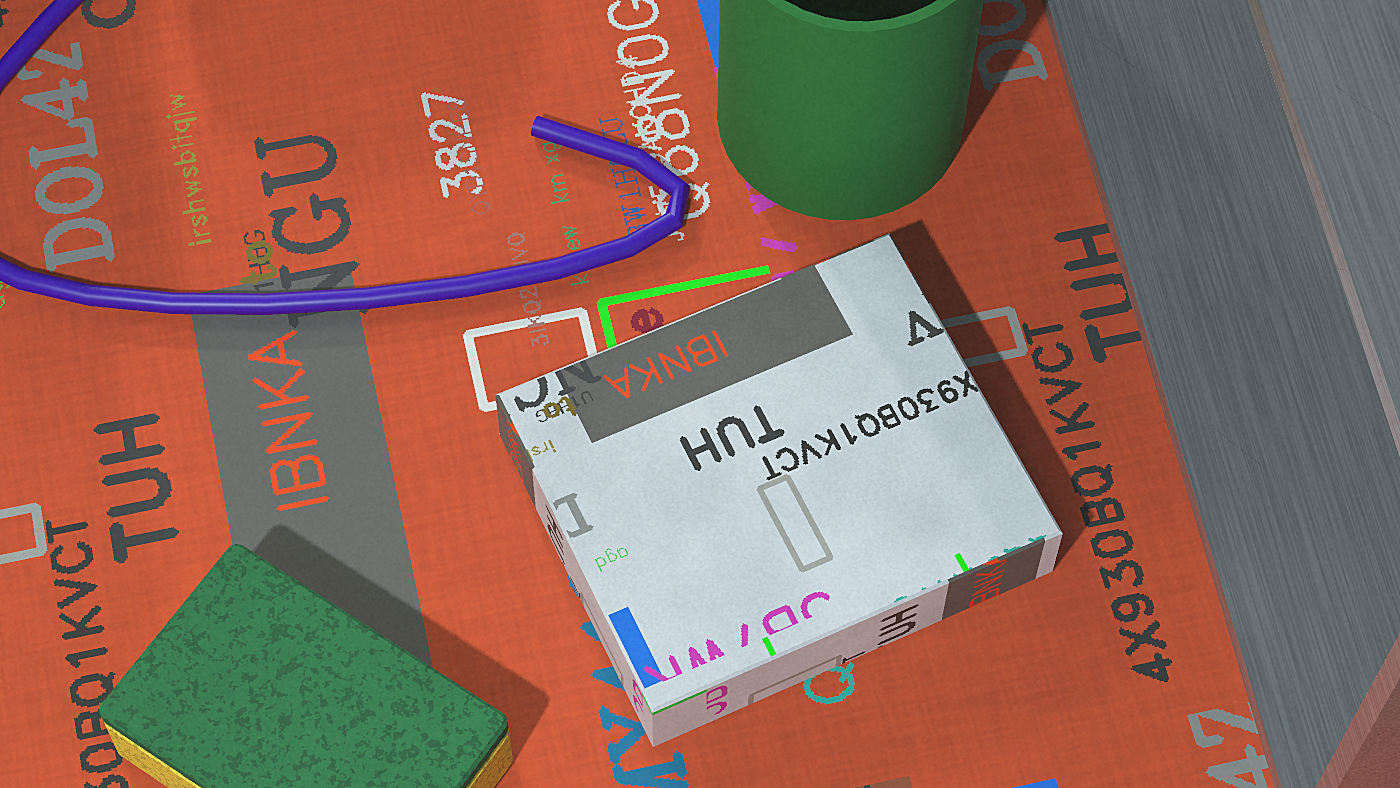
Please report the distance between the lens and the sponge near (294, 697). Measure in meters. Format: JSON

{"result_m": 0.751}

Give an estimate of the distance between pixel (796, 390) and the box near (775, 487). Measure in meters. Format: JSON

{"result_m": 0.028}

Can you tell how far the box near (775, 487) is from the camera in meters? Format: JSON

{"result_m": 0.782}

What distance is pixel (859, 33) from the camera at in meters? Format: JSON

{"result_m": 0.765}

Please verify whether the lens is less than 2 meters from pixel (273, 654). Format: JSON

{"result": true}

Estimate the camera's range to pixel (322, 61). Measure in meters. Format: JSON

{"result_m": 0.870}

